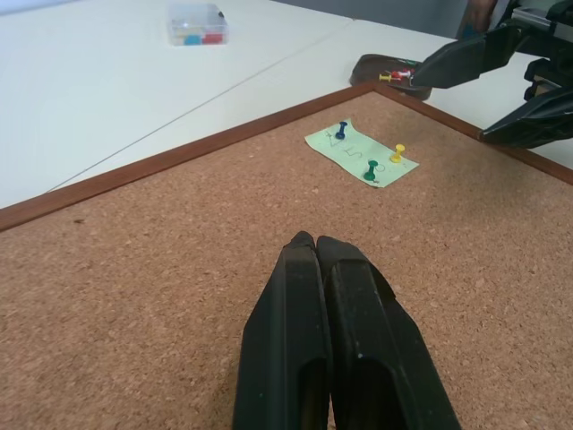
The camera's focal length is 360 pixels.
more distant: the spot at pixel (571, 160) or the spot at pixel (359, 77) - The spot at pixel (359, 77).
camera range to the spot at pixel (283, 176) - 244 mm.
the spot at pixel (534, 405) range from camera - 144 mm.
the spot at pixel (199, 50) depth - 430 mm.
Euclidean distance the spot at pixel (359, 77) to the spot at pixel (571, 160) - 214 mm.
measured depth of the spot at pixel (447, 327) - 167 mm.
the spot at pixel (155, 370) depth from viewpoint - 144 mm.
